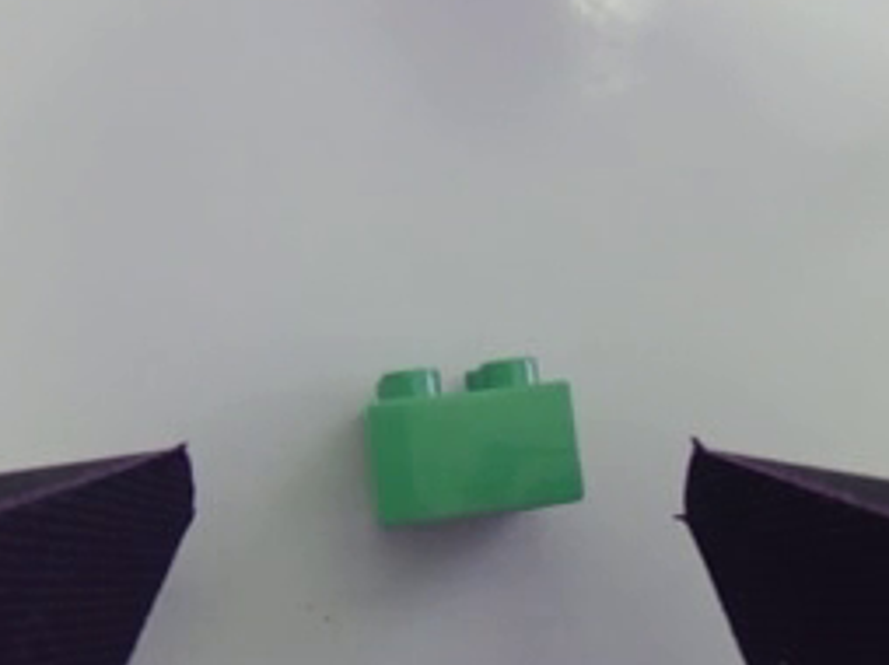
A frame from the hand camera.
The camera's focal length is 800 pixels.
Q1. check: width of the small green brick < 1.6 inches? Answer yes or no.
A1. yes

Q2. What's the distance to the small green brick from the camera position, in inches?
A2. 4.6 inches

Q3. Estimate the physical length of the small green brick from the picture. Measure in inches.
A3. 1.2 inches

